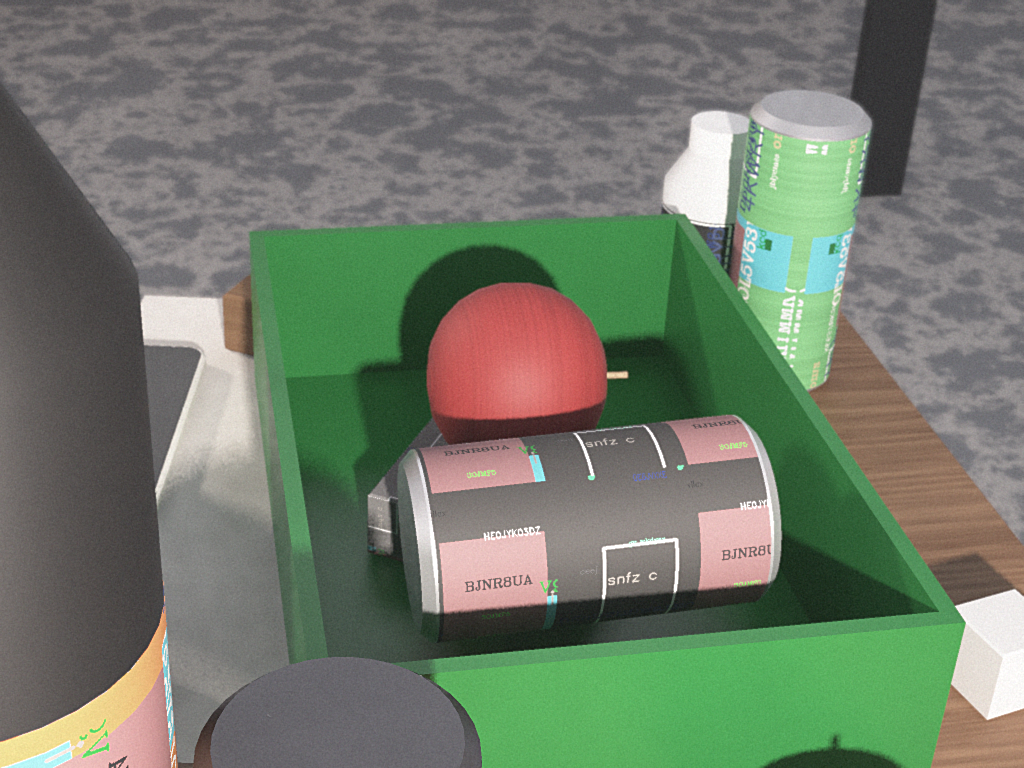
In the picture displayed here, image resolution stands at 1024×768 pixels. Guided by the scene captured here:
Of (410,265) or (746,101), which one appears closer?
(410,265)

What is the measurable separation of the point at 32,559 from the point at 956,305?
2439mm

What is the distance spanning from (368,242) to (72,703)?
0.410m

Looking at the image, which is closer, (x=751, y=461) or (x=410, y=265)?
(x=751, y=461)

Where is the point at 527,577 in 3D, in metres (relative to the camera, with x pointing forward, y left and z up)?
(0.519, -0.005, -0.063)

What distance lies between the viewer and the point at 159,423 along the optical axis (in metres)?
0.689

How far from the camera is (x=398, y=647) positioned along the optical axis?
0.578 m

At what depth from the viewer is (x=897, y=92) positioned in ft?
9.368

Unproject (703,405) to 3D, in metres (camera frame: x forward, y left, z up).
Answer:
(0.713, -0.085, -0.010)

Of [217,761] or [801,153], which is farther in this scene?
[801,153]

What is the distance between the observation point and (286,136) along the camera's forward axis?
3.077 metres

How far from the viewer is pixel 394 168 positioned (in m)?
2.968

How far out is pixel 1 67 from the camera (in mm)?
3326

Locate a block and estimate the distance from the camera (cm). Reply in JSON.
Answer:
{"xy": [992, 654], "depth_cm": 55.4}

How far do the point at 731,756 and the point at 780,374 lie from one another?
0.171 metres

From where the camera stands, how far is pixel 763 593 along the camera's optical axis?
1.794ft

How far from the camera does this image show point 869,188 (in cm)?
294.5

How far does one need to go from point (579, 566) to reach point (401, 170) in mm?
2492
